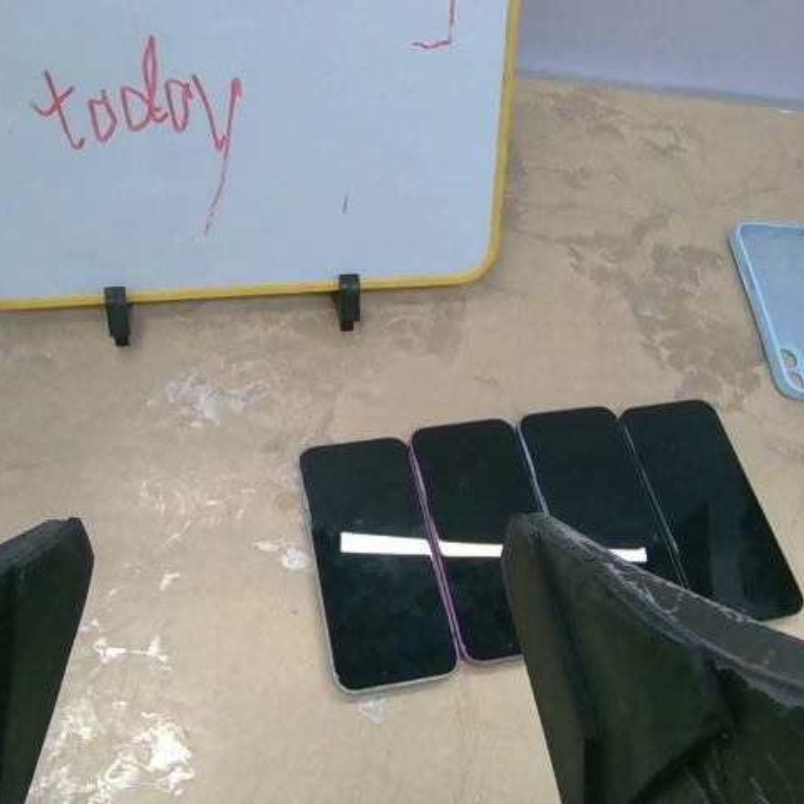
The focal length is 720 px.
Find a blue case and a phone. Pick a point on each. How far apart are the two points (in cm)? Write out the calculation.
Blue case: pixel (803, 309), depth ≈ 53.2 cm
Phone: pixel (377, 582), depth ≈ 41.1 cm
Difference in the image plane ≈ 36.8 cm
Depth difference = 53.2 − 41.1 = 12.1 cm
Total distance = √(difference in the image plane² + depth difference²) = √(36.8² + 12.1²) = 38.7 cm
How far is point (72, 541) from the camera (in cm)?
13.8
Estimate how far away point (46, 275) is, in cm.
44.6
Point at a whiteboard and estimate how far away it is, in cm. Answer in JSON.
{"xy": [200, 149], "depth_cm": 42.7}
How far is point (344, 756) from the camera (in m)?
0.376
